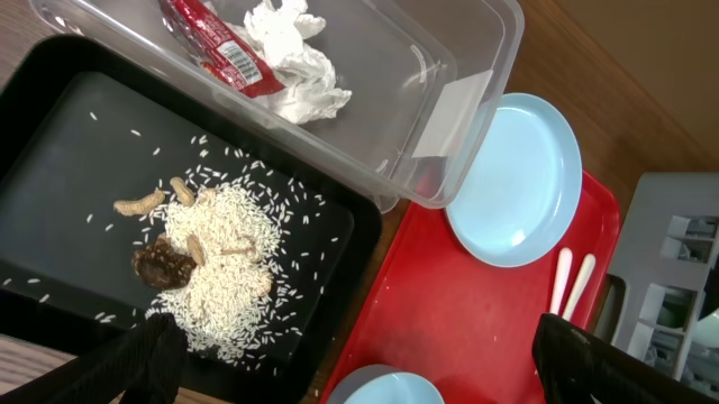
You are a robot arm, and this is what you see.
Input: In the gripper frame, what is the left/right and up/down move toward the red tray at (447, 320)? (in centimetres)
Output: The gripper should go 9.3 centimetres to the right and 21.0 centimetres down.
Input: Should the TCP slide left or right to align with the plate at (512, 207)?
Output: I'd say right.
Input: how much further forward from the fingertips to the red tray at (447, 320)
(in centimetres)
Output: Approximately 22.2 centimetres.
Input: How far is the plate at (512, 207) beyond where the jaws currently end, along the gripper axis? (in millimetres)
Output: About 299 millimetres.
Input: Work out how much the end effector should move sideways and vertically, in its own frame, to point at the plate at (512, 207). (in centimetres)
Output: The alignment correction needed for the plate at (512, 207) in the gripper's frame is 17.3 centimetres to the right and 11.3 centimetres down.
